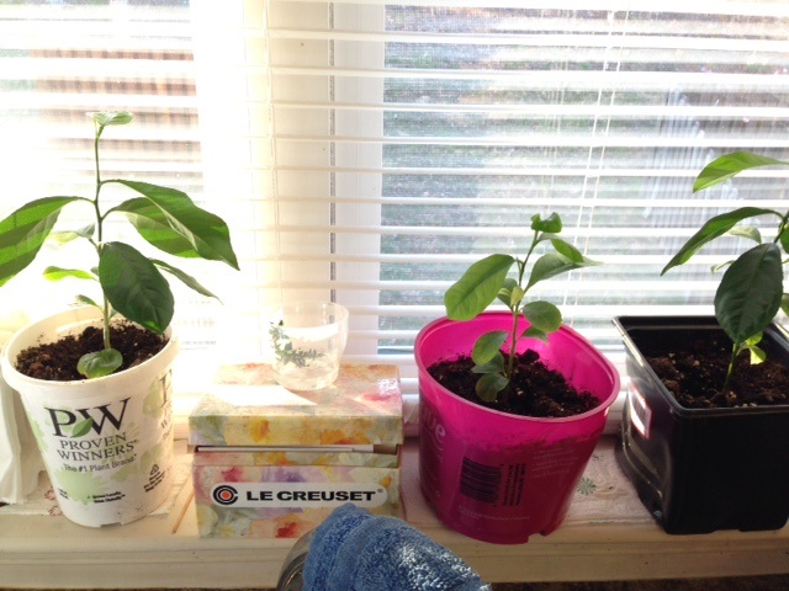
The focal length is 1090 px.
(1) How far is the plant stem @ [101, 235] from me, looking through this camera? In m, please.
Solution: ~0.756 m.
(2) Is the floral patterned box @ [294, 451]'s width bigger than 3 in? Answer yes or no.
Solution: Yes.
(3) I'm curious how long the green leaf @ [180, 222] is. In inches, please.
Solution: ~3.7 in.
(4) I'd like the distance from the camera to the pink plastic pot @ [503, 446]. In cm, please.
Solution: ~72.2 cm.
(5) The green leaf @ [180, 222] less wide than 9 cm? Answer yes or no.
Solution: Yes.
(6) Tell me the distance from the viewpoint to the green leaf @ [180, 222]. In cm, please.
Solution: ~67.8 cm.
